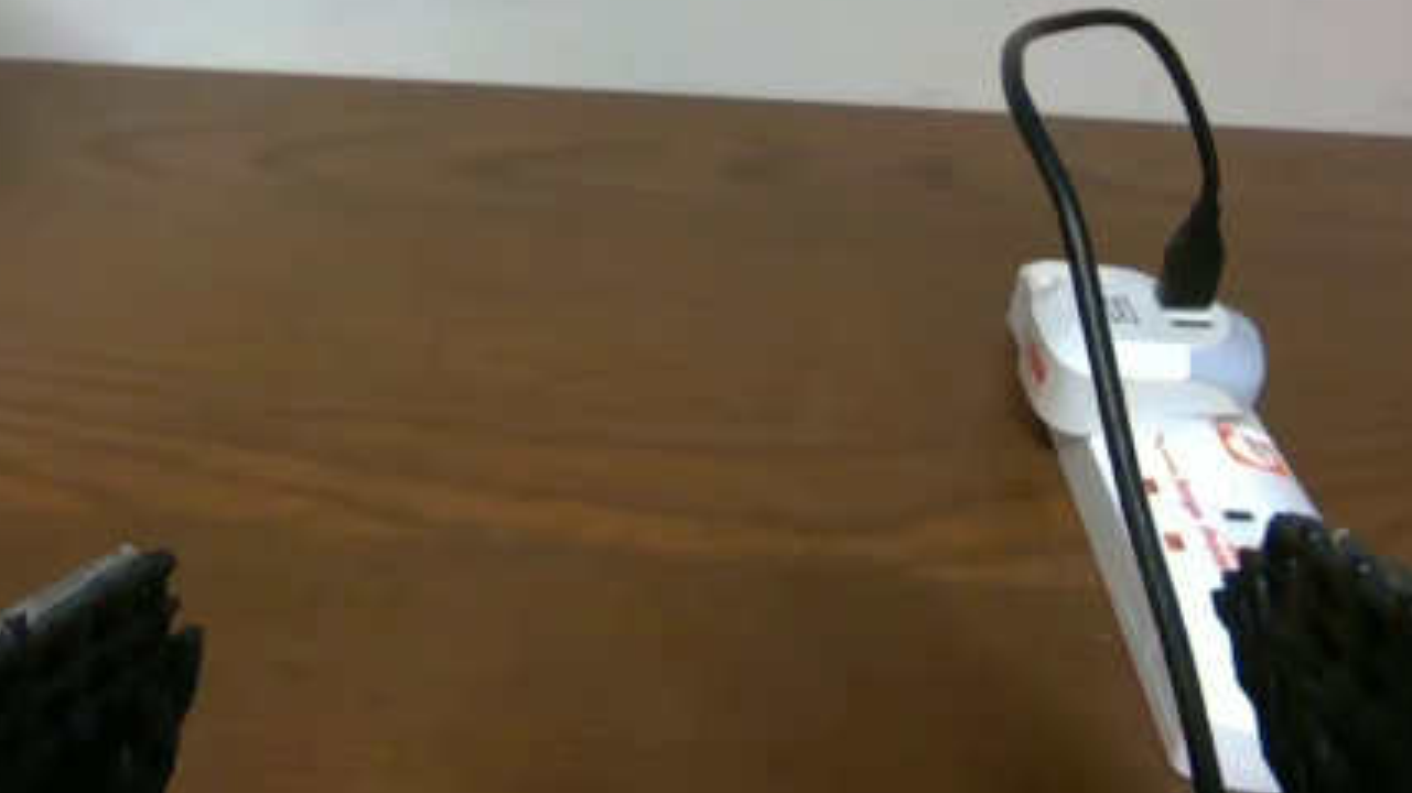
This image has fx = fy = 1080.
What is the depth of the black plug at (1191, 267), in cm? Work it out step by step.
Actual size ≈ 3.4 cm
Endpoints: (1181, 308), (1208, 202)
Apparent size = √((1208 − 1181)² + (308 − 202)²) = 109 px
Depth = focal length × actual size ÷ apparent size = 1080 × 3.4 ÷ 109 = 33.7 cm
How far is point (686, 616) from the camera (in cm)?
29.8
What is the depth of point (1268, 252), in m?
0.482
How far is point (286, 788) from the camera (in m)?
0.251
